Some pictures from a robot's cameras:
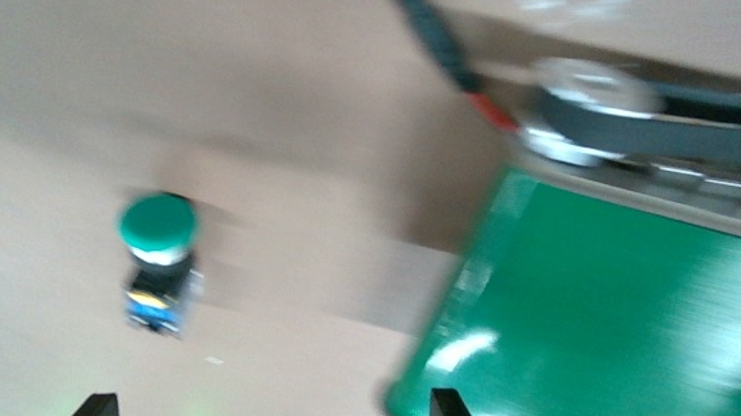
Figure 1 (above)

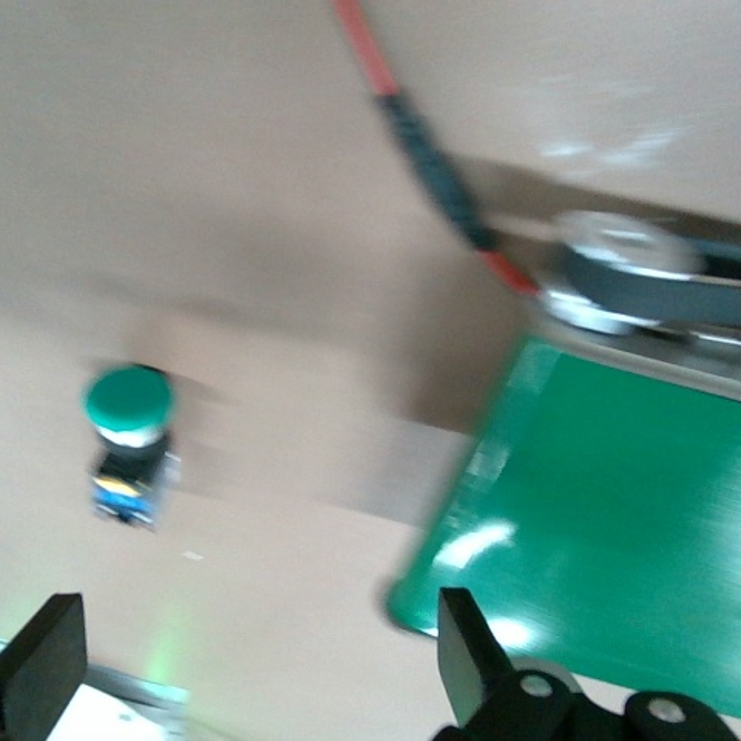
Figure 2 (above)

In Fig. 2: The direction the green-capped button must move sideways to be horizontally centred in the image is right.
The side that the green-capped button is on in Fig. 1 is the left.
